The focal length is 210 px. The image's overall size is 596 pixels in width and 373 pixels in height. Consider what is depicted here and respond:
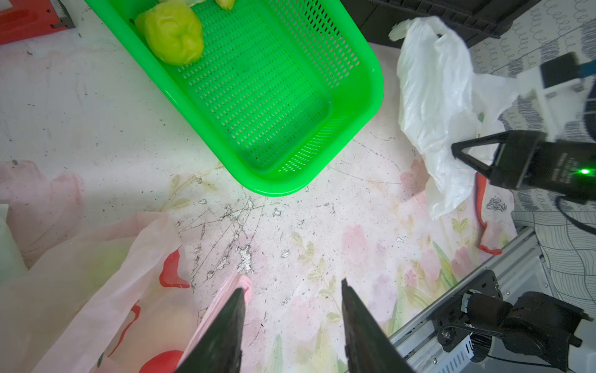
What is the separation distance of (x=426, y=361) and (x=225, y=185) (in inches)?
18.54

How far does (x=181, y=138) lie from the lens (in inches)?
11.84

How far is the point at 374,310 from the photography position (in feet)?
1.210

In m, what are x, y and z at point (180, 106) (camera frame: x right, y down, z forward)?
(-0.116, -0.072, 0.214)

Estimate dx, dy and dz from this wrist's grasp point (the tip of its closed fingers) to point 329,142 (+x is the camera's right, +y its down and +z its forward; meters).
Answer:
(0.048, -0.099, 0.185)

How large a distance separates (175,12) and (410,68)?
1.120 ft

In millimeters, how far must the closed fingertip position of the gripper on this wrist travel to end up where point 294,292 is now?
257

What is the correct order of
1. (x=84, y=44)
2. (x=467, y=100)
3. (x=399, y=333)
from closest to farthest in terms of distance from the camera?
(x=84, y=44), (x=467, y=100), (x=399, y=333)

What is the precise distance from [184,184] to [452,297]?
0.533m

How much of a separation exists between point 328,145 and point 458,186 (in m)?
0.277

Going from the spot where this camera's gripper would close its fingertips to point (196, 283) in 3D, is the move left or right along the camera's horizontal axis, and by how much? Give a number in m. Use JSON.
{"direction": "left", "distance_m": 0.133}

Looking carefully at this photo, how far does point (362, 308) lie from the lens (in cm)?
7.8

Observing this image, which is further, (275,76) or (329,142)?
(275,76)

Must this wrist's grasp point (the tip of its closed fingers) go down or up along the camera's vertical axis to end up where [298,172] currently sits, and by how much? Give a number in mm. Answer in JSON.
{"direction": "up", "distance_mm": 61}

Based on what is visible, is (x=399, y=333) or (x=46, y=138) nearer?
(x=46, y=138)

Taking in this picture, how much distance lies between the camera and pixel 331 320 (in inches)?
13.44

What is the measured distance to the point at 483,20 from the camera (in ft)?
1.270

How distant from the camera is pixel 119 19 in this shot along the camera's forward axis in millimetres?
208

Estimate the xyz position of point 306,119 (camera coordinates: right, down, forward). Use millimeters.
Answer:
(22, -102, 366)

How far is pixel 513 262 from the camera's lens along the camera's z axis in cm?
50.3

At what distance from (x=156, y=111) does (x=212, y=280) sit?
236 millimetres

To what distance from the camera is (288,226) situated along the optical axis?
0.337 metres

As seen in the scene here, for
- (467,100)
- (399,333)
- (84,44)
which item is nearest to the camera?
(84,44)

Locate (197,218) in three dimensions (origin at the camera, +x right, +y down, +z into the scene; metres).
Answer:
(-0.135, 0.048, 0.296)

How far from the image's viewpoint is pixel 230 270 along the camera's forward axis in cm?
30.2

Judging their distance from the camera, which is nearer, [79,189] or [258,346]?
[79,189]

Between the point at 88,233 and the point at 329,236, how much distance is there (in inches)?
12.94
